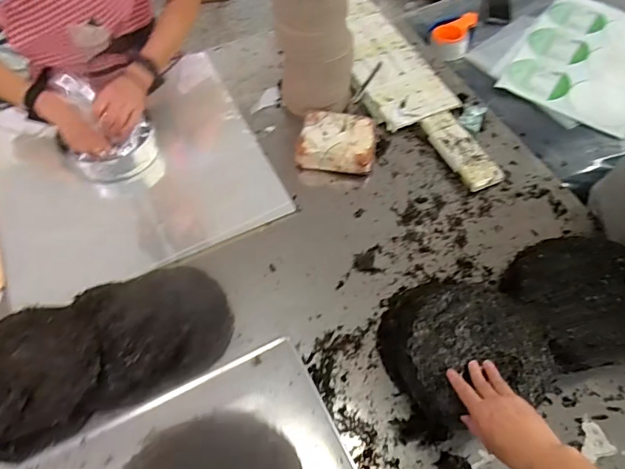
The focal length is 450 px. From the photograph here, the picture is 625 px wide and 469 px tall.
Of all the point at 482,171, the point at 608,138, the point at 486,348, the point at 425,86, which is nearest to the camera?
the point at 486,348

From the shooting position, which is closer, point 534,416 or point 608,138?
point 534,416

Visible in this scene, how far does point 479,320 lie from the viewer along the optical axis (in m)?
0.651

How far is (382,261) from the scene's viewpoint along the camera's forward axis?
82.0 cm

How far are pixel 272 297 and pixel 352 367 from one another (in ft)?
0.580

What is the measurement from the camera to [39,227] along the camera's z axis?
835 millimetres

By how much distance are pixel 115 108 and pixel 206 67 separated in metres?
0.310

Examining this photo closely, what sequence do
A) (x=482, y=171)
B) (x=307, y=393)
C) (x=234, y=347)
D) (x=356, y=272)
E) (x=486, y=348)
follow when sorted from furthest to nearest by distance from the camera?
1. (x=482, y=171)
2. (x=356, y=272)
3. (x=234, y=347)
4. (x=486, y=348)
5. (x=307, y=393)

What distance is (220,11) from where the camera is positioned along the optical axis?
2415mm

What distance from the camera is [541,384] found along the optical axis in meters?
0.614

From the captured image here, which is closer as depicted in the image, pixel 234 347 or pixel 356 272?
pixel 234 347

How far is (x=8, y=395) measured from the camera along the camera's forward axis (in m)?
0.625

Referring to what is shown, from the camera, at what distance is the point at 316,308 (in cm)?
77.1

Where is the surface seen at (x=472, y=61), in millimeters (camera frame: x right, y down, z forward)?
(469, -506, 1320)

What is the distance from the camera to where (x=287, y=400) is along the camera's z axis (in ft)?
1.660

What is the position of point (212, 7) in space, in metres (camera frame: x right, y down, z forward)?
(-0.537, -1.224, 2.429)

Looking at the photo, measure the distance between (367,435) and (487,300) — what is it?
0.266 meters

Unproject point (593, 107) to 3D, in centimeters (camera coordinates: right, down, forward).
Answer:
(74.1, -33.6, 119.0)

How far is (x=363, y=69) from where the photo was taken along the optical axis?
1.061 meters

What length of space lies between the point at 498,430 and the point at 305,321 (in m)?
0.342

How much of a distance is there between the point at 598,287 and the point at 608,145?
0.633 metres

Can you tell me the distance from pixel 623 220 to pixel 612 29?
3.062ft
